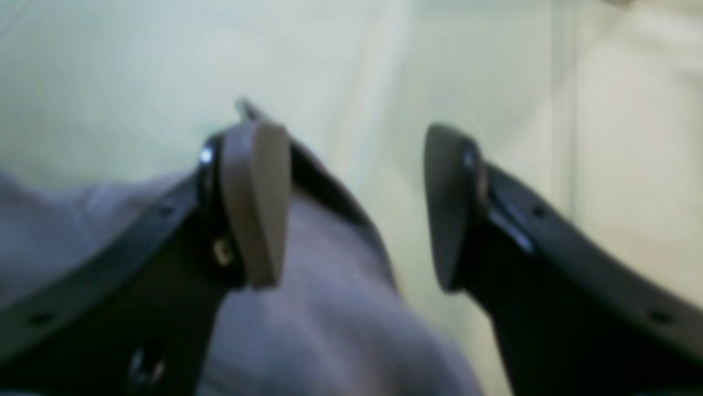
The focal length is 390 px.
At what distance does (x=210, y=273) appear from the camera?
0.292 ft

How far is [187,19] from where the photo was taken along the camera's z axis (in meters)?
0.28

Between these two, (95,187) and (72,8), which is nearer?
(95,187)

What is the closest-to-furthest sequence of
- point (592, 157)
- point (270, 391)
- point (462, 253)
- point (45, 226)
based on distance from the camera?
point (462, 253)
point (270, 391)
point (45, 226)
point (592, 157)

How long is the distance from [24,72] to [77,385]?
0.902ft

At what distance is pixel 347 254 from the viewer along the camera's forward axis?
0.20m

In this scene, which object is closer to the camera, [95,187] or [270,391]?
[270,391]

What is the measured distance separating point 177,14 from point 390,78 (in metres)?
0.16

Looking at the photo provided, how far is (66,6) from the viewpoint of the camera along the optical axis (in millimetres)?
272

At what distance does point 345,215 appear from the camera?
0.22 meters

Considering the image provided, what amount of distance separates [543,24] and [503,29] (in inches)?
1.41

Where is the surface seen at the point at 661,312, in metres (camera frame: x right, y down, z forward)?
(0.043, 0.016, 0.054)

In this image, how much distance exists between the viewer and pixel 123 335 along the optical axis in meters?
0.06

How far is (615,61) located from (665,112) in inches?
2.01

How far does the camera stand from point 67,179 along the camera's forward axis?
216 mm

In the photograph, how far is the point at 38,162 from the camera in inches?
8.61

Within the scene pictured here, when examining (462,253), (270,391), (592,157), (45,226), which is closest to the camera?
(462,253)

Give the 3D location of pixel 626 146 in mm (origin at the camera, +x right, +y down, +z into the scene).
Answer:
(181, -34, 254)

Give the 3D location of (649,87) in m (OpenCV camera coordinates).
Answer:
(0.217, -0.080, 0.279)

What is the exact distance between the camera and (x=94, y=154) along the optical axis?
0.734 feet

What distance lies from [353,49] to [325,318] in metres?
0.18

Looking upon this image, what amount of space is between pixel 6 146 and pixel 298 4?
0.677ft

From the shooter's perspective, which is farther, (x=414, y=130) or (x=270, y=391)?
(x=414, y=130)
